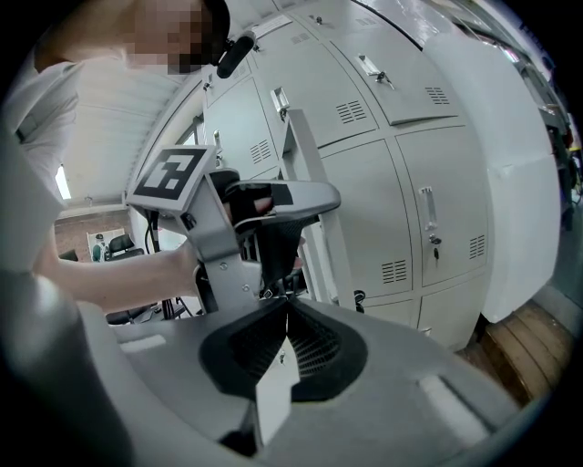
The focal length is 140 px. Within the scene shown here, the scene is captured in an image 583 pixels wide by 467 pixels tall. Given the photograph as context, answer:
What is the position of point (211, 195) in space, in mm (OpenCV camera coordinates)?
(-51, -23, 82)

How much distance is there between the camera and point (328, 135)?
0.313m

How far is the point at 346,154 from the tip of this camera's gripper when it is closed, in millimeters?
350

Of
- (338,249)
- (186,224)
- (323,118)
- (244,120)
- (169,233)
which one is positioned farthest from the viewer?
(169,233)

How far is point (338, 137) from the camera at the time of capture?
0.305 m

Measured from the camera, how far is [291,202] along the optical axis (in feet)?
0.352

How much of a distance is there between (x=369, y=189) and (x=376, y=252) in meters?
0.163

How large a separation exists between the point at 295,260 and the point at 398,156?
1.157 feet

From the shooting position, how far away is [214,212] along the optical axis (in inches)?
3.15

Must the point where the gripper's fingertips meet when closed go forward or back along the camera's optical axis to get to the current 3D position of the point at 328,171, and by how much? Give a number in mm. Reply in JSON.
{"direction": "forward", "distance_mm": 227}

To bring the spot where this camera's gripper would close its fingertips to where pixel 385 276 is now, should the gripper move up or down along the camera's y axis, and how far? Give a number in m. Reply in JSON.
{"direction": "down", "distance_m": 0.075}

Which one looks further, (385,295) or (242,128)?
(242,128)

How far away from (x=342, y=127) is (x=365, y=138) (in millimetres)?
65

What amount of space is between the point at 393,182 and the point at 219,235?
376 millimetres

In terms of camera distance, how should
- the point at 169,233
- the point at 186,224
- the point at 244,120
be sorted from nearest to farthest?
1. the point at 186,224
2. the point at 244,120
3. the point at 169,233

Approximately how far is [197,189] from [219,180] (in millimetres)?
18

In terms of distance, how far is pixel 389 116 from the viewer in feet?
0.799

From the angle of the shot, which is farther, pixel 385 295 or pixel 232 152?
pixel 232 152

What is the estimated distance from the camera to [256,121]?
1.244ft

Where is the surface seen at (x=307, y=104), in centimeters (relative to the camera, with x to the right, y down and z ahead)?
(5.0, -36.1, 31.2)

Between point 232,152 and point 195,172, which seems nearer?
point 195,172

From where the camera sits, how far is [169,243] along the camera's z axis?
1112 millimetres

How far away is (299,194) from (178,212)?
8.7cm

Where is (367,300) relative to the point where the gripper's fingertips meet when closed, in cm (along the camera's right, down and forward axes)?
(23.6, 15.5, 24.3)

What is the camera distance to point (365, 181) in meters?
0.305

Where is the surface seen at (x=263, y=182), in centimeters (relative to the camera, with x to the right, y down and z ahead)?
(-2.0, -3.7, 10.2)

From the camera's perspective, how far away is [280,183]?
106mm
